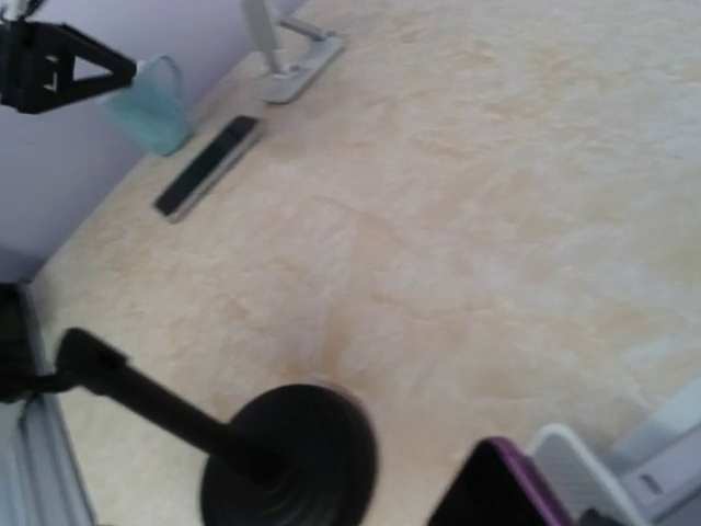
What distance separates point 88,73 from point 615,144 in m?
0.700

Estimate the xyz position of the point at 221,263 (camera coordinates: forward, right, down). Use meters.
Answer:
(0.478, -0.107, 0.000)

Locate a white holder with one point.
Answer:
[581, 460]

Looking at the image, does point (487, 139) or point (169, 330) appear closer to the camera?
point (487, 139)

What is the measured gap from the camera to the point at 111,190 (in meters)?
0.803

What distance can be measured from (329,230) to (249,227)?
0.097m

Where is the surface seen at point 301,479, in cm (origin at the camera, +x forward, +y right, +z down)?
(27.6, -2.2, 11.1)

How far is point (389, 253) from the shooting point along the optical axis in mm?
372

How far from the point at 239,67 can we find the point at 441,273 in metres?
0.585

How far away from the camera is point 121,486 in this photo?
0.371 meters

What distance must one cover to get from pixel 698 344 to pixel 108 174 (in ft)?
2.560

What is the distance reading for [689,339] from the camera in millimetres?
230

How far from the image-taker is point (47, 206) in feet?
2.472

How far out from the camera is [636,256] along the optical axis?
271mm

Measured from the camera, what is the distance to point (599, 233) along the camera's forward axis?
0.292 metres

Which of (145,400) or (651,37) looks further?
(651,37)

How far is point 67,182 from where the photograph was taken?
76.0 centimetres

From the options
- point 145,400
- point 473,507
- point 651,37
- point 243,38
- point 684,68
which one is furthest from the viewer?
point 243,38
